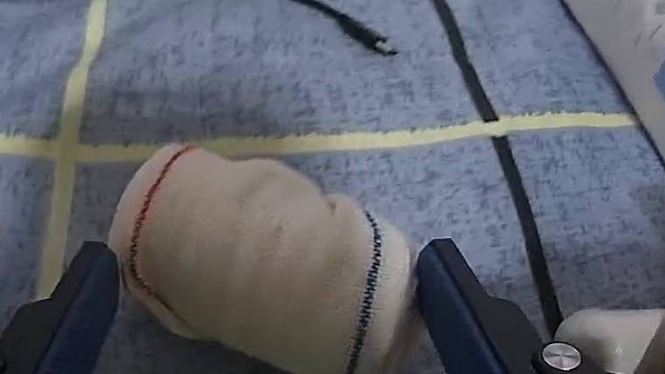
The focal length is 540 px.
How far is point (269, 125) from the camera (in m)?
0.191
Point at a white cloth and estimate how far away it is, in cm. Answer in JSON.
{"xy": [239, 254], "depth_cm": 11.3}
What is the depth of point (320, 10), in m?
0.235
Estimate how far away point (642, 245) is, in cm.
15.6
